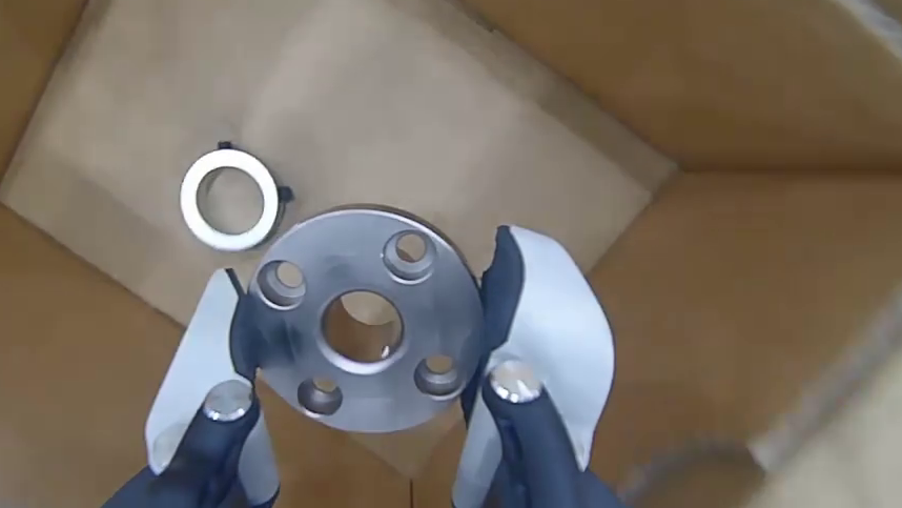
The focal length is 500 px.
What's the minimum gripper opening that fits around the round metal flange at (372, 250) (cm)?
4.9 centimetres
